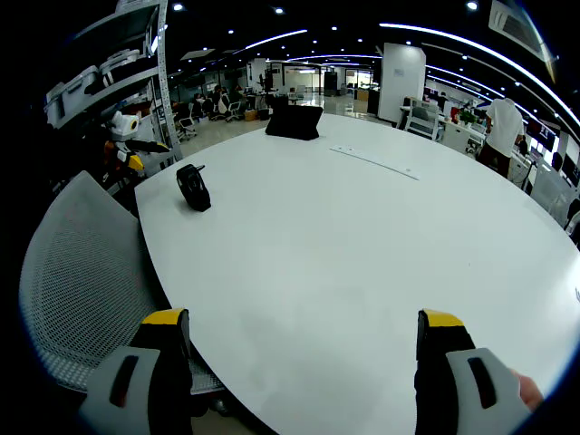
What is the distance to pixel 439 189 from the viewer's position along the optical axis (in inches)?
16.35

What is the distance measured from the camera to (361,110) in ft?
16.162

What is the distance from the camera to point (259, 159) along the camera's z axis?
54.8cm

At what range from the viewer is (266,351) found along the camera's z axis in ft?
0.575

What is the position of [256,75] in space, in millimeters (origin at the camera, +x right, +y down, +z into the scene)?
(-1342, -4804, 4832)

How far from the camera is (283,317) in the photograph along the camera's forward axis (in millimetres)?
207

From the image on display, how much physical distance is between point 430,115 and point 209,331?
3.364m

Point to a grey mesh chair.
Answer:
(82, 272)

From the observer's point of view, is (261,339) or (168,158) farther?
(168,158)

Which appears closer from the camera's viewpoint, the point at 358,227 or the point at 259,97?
the point at 358,227

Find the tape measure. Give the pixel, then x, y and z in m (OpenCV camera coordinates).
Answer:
(194,188), at (-0.209, -0.068, 0.344)

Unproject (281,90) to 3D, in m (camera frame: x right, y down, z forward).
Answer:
(-0.520, -4.154, 4.983)

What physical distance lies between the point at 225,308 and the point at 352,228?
23.3 centimetres

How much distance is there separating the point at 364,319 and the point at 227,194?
0.368m

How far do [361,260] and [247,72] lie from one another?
6.820 metres

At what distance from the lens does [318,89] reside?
525.0 cm

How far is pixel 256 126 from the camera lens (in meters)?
3.776

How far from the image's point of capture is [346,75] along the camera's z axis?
16.368 feet

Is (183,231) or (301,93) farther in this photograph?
(301,93)
